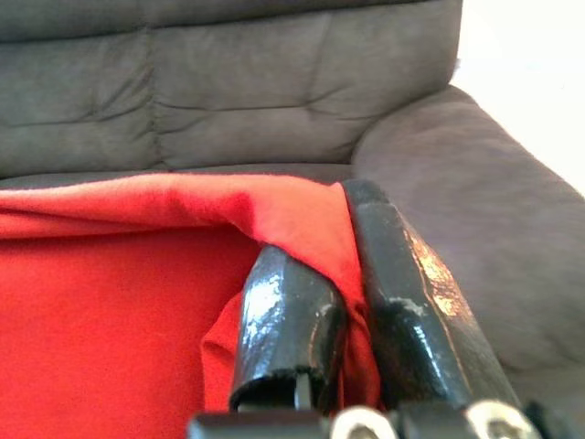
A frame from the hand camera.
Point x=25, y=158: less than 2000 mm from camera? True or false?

true

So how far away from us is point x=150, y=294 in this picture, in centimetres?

about 10.3 cm

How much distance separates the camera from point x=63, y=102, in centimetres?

about 89.3 cm

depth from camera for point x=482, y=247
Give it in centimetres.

about 40.9 cm

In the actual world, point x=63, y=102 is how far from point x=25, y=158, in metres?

about 0.180 m

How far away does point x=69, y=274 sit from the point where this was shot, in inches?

about 4.3 in

